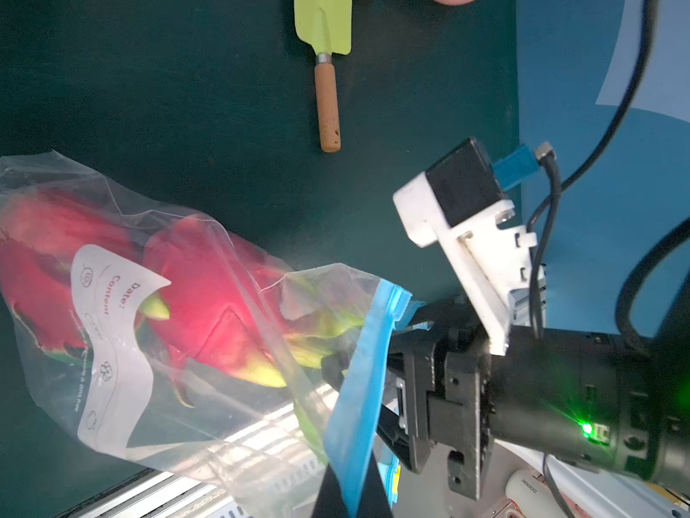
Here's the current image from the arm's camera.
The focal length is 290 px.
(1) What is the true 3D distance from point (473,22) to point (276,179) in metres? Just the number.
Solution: 0.345
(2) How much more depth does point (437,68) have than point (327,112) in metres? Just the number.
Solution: 0.075
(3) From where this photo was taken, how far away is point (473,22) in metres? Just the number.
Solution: 0.414
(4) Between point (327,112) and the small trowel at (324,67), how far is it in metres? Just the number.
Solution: 0.042
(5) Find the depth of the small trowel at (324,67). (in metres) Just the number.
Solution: 0.322
